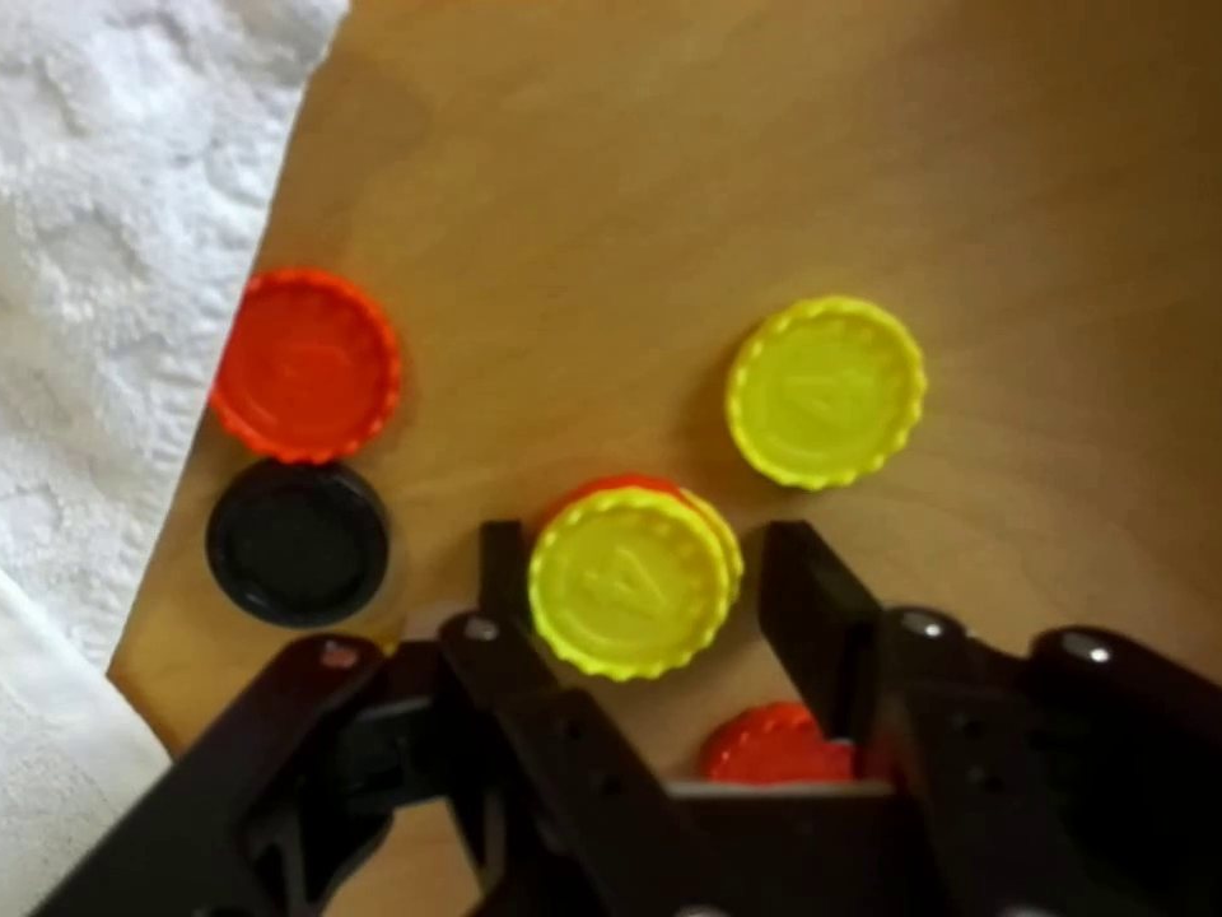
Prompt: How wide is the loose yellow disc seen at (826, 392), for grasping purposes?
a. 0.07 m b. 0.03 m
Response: b.

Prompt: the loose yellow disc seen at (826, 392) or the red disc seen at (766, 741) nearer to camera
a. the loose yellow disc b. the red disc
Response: a.

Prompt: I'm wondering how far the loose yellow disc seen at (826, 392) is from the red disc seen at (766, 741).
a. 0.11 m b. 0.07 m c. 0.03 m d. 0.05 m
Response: b.

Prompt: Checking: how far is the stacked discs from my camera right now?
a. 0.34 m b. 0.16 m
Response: b.

